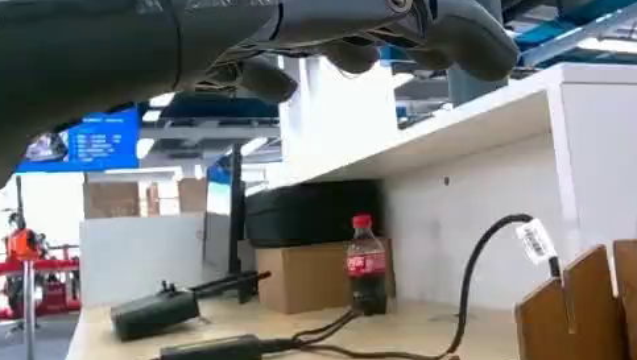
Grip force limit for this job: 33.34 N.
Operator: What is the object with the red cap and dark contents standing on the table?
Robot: It is a plastic bottle of cola.
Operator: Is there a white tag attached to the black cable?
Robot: Yes, near its end.
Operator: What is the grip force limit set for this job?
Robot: 33.34 N
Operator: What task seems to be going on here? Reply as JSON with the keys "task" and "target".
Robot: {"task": "reaching over a table, possibly to pick something up", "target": "unclear, possibly the bottle"}
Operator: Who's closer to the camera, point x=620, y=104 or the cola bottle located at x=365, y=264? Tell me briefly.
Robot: Point x=620, y=104.
